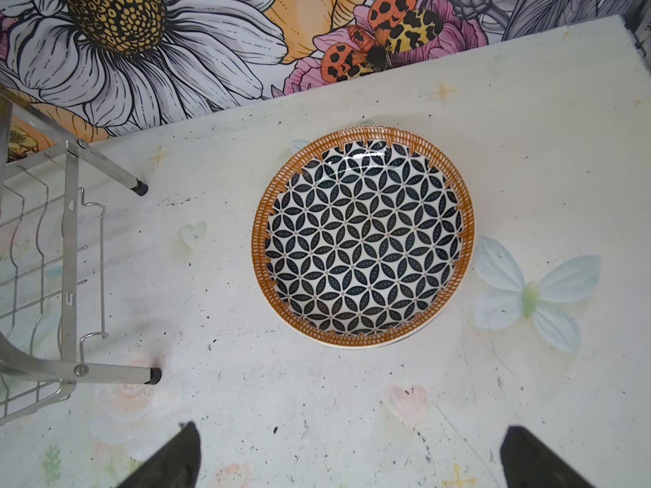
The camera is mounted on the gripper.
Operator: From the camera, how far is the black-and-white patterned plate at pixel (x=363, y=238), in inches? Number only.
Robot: 12.1
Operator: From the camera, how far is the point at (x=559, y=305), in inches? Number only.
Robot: 9.9
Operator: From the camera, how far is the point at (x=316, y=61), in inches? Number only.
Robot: 16.1
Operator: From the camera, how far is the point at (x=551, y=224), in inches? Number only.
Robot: 10.9
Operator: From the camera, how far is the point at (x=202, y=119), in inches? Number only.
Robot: 17.9
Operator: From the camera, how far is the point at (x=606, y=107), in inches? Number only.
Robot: 12.0
